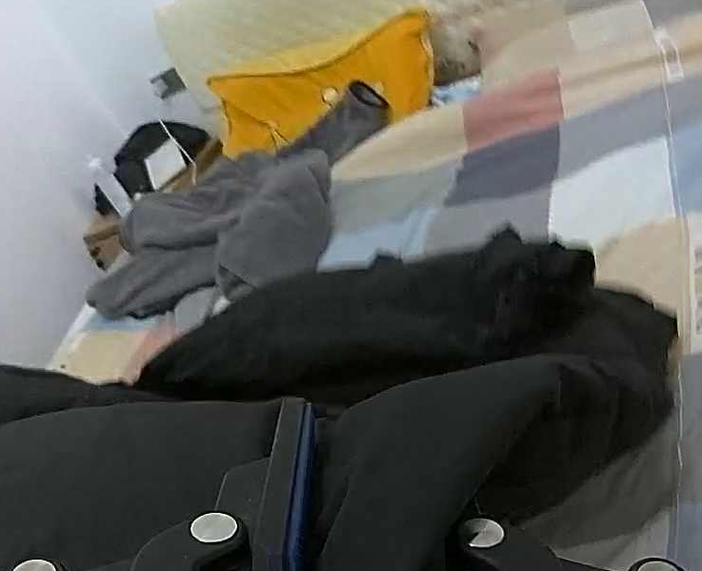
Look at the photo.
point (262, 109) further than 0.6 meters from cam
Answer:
yes
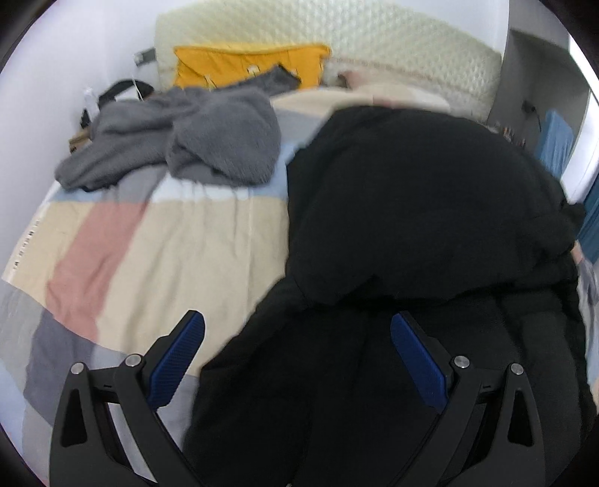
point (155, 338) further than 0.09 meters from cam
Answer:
yes
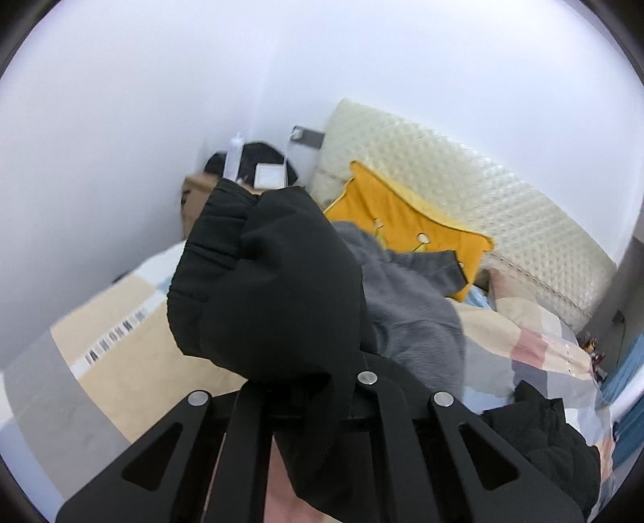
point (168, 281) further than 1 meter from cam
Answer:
no
